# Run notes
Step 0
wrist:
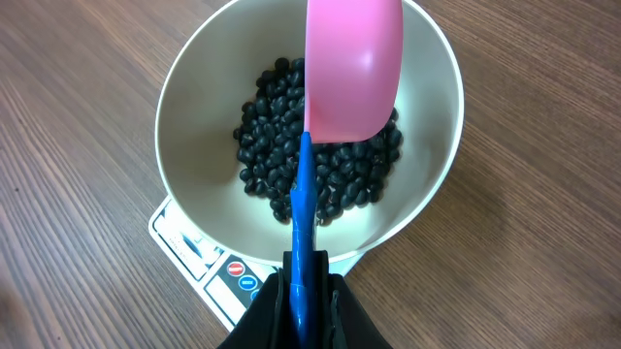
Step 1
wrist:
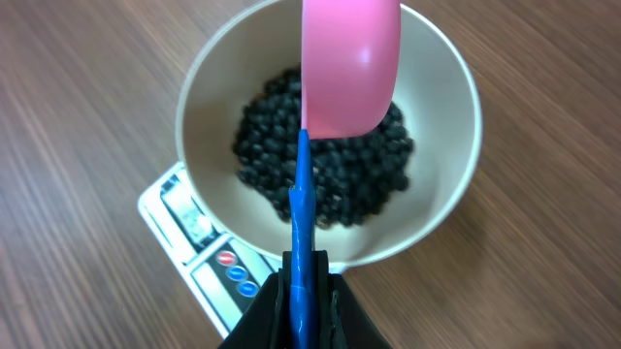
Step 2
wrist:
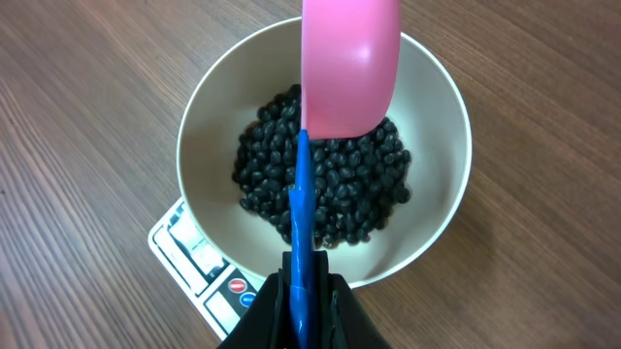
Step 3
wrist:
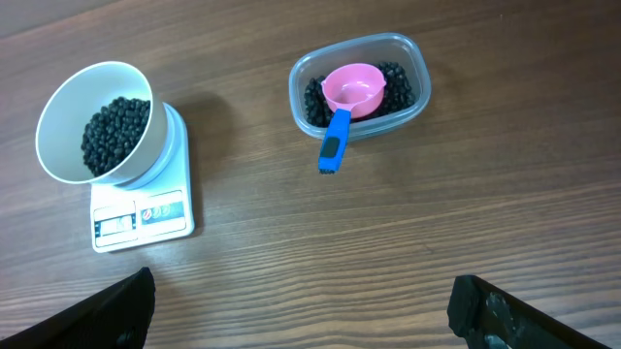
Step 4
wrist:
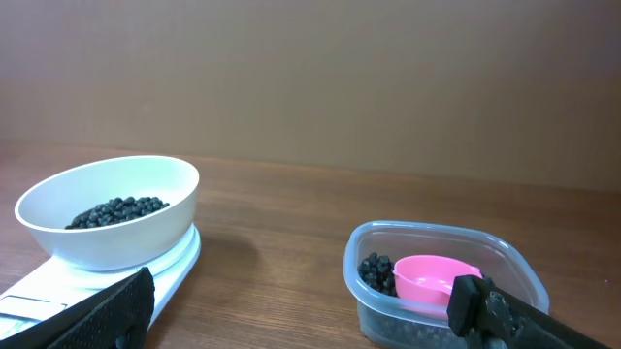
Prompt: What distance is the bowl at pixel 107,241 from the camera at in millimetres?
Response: 269mm

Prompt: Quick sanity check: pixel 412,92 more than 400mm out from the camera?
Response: Yes

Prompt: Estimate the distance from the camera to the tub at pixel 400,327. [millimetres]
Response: 254mm

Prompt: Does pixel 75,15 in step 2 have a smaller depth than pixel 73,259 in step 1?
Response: No

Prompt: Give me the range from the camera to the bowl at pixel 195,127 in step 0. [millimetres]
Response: 208mm

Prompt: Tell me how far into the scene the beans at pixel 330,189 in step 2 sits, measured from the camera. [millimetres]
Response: 215mm

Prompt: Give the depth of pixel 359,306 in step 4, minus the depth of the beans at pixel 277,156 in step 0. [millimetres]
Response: 71mm

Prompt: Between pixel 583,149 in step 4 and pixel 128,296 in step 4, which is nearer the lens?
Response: Pixel 128,296 in step 4

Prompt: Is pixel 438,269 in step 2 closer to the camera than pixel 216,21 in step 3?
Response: Yes

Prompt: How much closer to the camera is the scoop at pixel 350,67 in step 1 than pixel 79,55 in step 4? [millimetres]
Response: 511mm

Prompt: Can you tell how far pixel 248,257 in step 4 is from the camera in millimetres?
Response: 386mm

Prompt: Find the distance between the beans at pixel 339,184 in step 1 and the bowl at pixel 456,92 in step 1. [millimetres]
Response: 90mm

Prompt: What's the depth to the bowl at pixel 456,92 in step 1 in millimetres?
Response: 180mm

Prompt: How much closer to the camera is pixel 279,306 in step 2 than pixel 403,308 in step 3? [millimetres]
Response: 285mm

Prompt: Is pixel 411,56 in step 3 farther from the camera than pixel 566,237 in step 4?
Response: No

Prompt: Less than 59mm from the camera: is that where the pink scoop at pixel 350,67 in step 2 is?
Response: No

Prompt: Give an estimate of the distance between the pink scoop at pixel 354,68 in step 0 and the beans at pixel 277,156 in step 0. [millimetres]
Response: 109mm

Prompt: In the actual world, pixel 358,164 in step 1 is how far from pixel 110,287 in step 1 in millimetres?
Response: 232mm

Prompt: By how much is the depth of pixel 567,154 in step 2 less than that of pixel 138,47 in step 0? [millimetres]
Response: 87mm

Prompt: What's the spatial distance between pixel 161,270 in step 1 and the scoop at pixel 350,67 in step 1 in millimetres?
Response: 237mm

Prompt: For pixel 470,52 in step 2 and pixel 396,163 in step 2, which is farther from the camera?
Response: Pixel 470,52 in step 2

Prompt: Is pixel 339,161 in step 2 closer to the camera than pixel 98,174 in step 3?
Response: Yes

